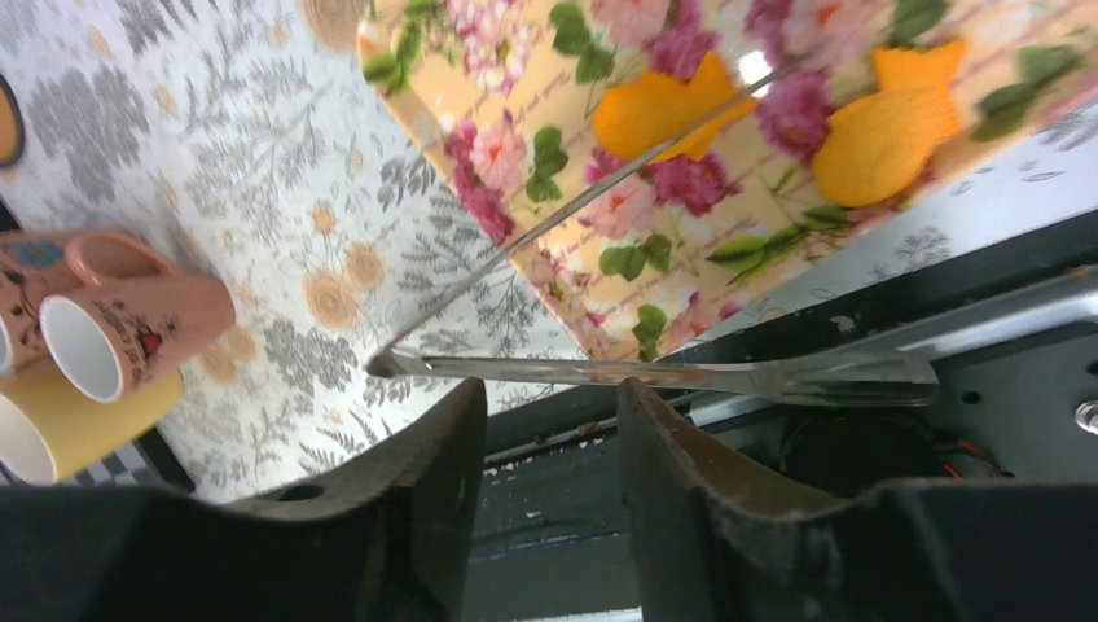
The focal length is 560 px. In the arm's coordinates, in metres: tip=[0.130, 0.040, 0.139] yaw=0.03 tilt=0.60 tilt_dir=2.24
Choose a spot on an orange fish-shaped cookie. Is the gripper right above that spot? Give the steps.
Orange fish-shaped cookie: at (890, 128)
Spot straight below the gripper: (662, 252)
Offset right in the picture ~ 0.082 m
Offset up in the picture ~ 0.058 m
Picture right, in the arm's axes = (cos(yaw), sin(yaw)) = (cos(0.03), sin(0.03)) = (1.000, 0.030)
Picture up, in the arm's axes = (-sin(yaw), cos(yaw)) = (-0.030, 1.000)
Move = offset right * picture right + offset up * picture up = 0.082 * (1.000, 0.030) + 0.058 * (-0.030, 1.000) = (0.080, 0.060) m
Target = tip + move = (0.130, 0.040) + (0.080, 0.060) = (0.210, 0.100) m
Distance to move = sqrt(0.080**2 + 0.060**2) = 0.100 m
Lined up (within 0.02 m)? 0.100 >= 0.02, so no
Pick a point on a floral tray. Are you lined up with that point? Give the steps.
Floral tray: at (490, 71)
Spot straight below the gripper: (662, 252)
Offset right in the picture ~ -0.086 m
Offset up in the picture ~ 0.079 m
Picture right, in the arm's axes = (cos(yaw), sin(yaw)) = (cos(0.03), sin(0.03)) = (1.000, 0.030)
Picture up, in the arm's axes = (-sin(yaw), cos(yaw)) = (-0.030, 1.000)
Move = offset right * picture right + offset up * picture up = -0.086 * (1.000, 0.030) + 0.079 * (-0.030, 1.000) = (-0.088, 0.076) m
Target = tip + move = (0.130, 0.040) + (-0.088, 0.076) = (0.042, 0.116) m
Distance to move = sqrt((-0.088)**2 + 0.076**2) = 0.116 m
Lined up (within 0.02 m)? 0.116 >= 0.02, so no
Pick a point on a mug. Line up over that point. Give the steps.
Mug: at (127, 327)
Spot straight below the gripper: (662, 252)
Offset right in the picture ~ -0.297 m
Offset up in the picture ~ -0.055 m
Picture right, in the arm's axes = (cos(yaw), sin(yaw)) = (cos(0.03), sin(0.03)) = (1.000, 0.030)
Picture up, in the arm's axes = (-sin(yaw), cos(yaw)) = (-0.030, 1.000)
Move = offset right * picture right + offset up * picture up = -0.297 * (1.000, 0.030) + (-0.055) * (-0.030, 1.000) = (-0.295, -0.064) m
Target = tip + move = (0.130, 0.040) + (-0.295, -0.064) = (-0.165, -0.024) m
Distance to move = sqrt((-0.295)**2 + (-0.064)**2) = 0.302 m
Lined up before the move (within 0.02 m)? 0.302 >= 0.02, so no
